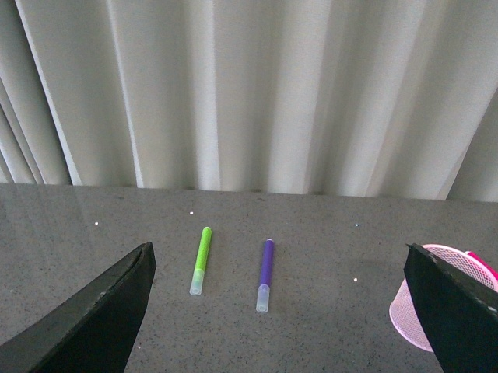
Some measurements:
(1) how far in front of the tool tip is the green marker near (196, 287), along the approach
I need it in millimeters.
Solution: About 231 millimeters
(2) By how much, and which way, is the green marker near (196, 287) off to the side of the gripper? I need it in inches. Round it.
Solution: Left: 3 inches
